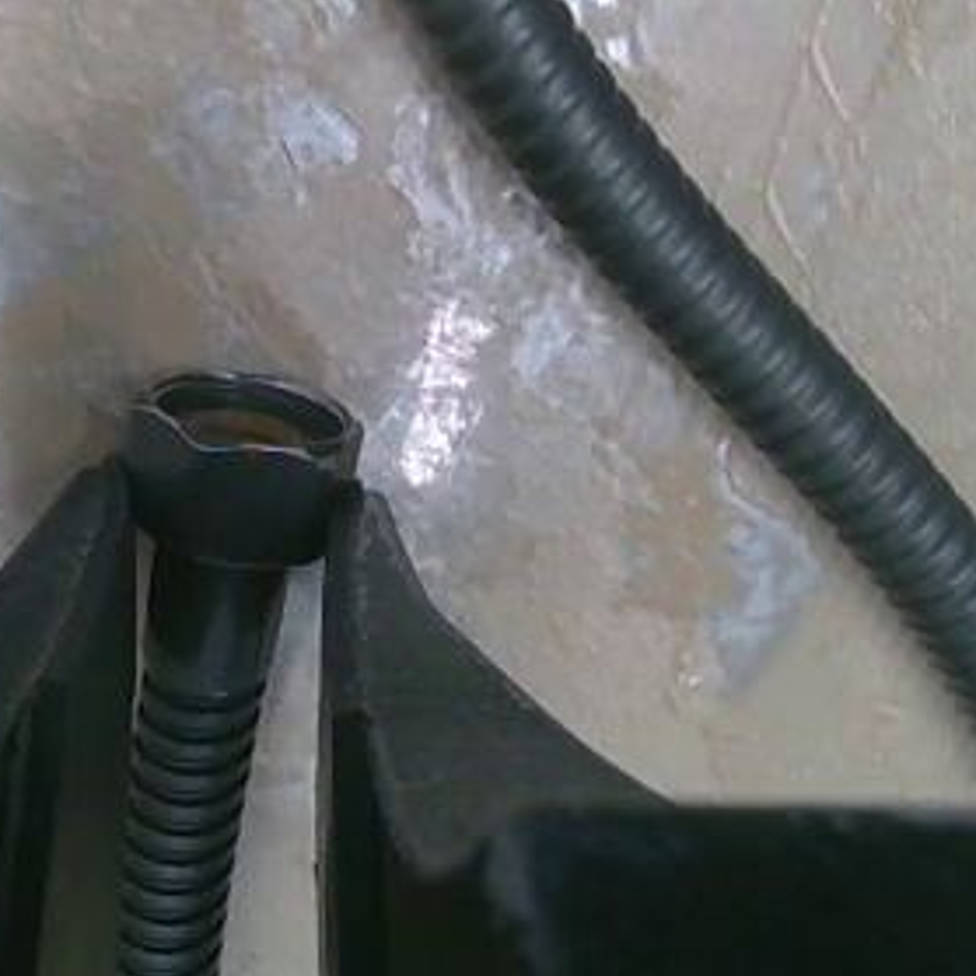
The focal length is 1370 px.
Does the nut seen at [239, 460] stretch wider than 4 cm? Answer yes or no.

No.

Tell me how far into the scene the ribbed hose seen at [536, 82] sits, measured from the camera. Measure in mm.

The ribbed hose seen at [536, 82] sits 133 mm from the camera.

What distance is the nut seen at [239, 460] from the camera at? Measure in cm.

The z-distance from the camera to the nut seen at [239, 460] is 13.0 cm.

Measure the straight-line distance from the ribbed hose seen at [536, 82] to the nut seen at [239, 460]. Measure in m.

The Euclidean distance from the ribbed hose seen at [536, 82] to the nut seen at [239, 460] measures 0.047 m.

